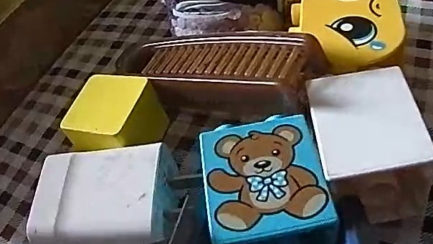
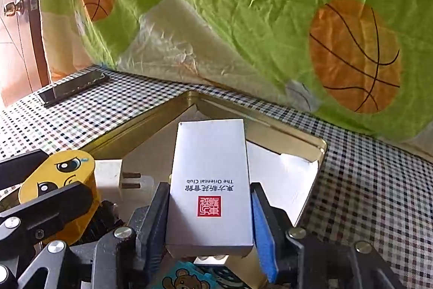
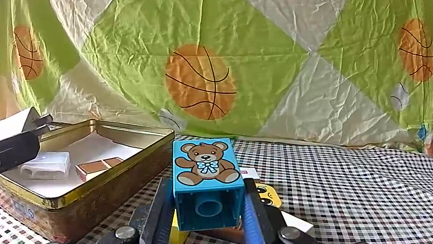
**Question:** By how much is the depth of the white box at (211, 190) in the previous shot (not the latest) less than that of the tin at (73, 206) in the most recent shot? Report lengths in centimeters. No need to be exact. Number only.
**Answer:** 9

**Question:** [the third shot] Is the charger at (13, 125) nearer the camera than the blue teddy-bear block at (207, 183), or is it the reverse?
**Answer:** blue teddy-bear block

